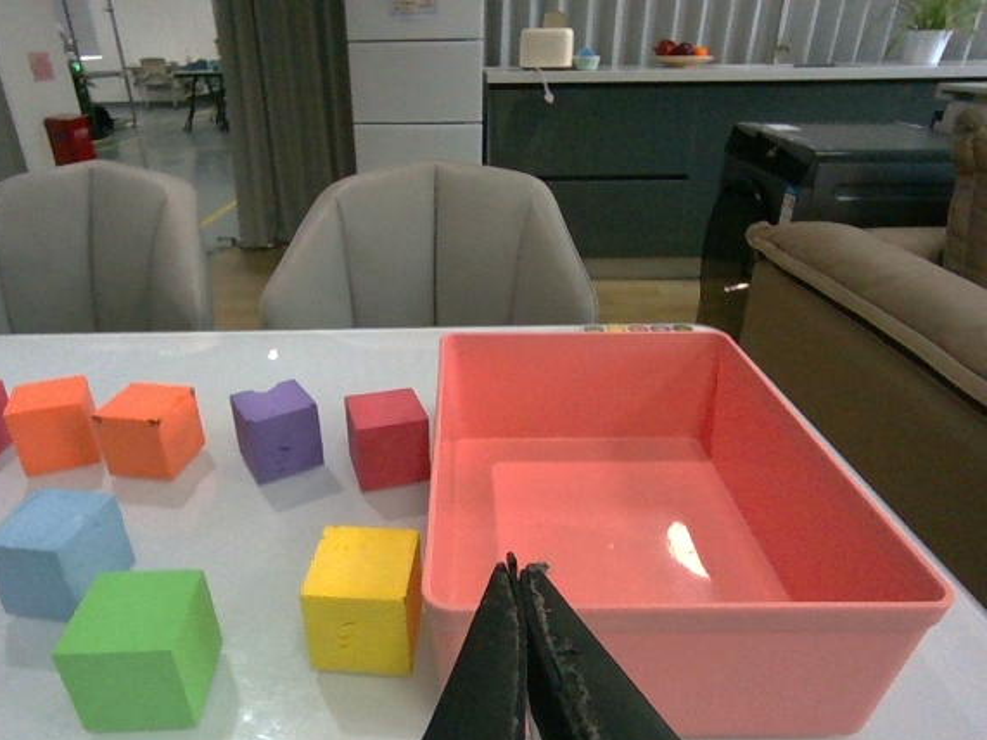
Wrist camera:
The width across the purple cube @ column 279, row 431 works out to 6.8 centimetres.
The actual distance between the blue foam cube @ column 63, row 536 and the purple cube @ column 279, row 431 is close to 18.8 centimetres.
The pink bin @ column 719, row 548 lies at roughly 49.7 centimetres from the camera.
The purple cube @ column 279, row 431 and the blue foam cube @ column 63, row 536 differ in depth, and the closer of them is the blue foam cube.
